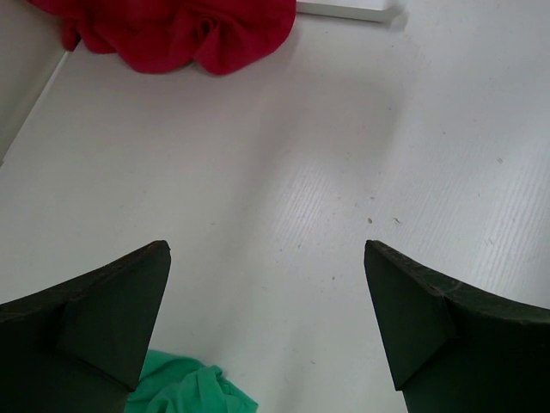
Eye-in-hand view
Q: In this image, is the red fabric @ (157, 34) less than 30 inches from the tips of the fingers?
A: yes
Q: can u tell if the green garment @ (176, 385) is left or right of gripper
A: left
